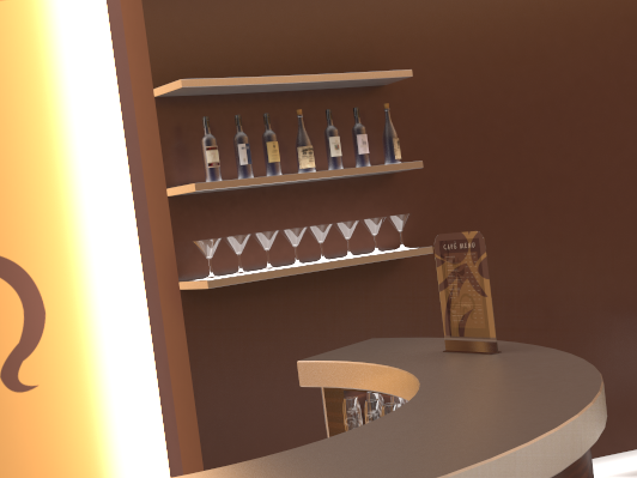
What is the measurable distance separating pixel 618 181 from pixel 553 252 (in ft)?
1.85

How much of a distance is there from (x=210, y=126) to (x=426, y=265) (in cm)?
138

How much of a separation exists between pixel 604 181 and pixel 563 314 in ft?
2.54

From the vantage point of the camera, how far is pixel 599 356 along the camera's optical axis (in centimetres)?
590

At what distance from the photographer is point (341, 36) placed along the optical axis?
17.5 feet

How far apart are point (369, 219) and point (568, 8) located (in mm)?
1747

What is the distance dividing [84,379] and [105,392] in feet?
0.47

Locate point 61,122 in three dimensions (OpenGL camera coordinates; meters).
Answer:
(-1.27, 0.57, -5.28)

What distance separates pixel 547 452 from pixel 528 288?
3519 millimetres

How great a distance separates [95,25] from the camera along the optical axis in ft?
17.9

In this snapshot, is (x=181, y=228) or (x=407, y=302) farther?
(x=407, y=302)

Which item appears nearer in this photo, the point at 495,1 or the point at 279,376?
the point at 279,376

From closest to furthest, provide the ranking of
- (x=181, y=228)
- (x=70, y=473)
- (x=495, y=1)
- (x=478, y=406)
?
(x=478, y=406), (x=181, y=228), (x=70, y=473), (x=495, y=1)

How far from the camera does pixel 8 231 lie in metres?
5.03

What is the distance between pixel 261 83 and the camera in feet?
15.7

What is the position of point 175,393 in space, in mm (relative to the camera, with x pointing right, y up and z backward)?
(-668, -721, -4923)

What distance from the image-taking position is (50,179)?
5212 mm

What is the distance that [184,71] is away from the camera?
191 inches

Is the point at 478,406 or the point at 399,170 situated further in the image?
the point at 399,170

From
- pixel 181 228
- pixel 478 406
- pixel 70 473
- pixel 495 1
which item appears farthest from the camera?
pixel 495 1

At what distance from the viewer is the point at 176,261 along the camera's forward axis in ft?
15.6

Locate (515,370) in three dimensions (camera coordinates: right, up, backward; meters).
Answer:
(0.59, -0.39, -3.16)

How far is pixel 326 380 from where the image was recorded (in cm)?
388
